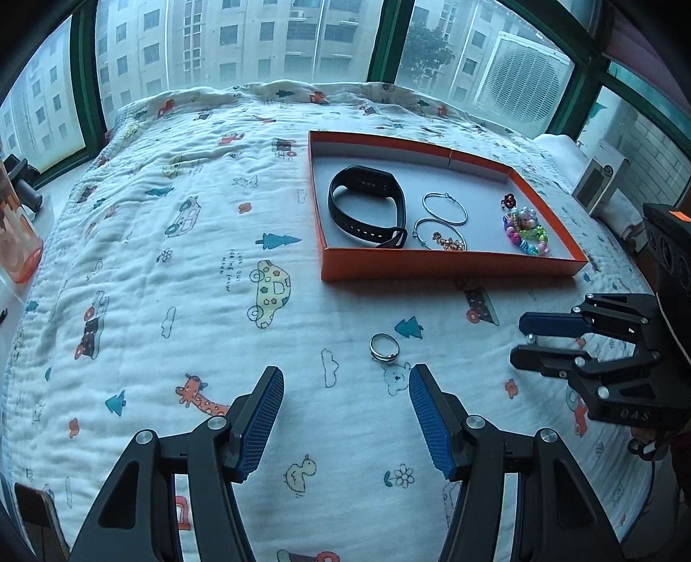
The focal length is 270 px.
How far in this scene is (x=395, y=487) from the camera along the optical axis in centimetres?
10.7

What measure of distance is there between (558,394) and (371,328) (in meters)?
0.157

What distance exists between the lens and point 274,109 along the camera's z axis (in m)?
0.335

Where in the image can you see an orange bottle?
(14, 242)

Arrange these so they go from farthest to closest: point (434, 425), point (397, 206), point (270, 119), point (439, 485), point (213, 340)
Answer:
point (270, 119) > point (397, 206) > point (213, 340) > point (439, 485) > point (434, 425)

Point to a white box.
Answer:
(600,182)

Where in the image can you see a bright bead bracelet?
[524,231]

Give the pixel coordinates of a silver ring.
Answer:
[383, 347]

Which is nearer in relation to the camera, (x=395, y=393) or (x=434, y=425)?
(x=434, y=425)

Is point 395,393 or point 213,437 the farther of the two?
point 395,393

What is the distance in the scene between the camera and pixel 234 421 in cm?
7.8

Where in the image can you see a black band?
(367, 208)

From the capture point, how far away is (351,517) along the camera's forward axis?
0.315 feet

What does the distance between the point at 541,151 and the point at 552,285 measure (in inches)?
22.15

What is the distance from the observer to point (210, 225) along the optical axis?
188 millimetres

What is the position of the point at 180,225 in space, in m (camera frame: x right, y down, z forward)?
(-0.138, -0.062, 0.184)

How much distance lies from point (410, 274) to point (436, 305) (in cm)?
2.8

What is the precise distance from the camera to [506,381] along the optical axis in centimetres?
14.8

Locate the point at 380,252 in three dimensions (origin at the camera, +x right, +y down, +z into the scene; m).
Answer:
(0.020, -0.028, 0.153)

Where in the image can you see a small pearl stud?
(530, 338)

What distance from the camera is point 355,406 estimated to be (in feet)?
0.428

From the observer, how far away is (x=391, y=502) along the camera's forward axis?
0.102 m

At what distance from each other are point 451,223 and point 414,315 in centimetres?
11.6
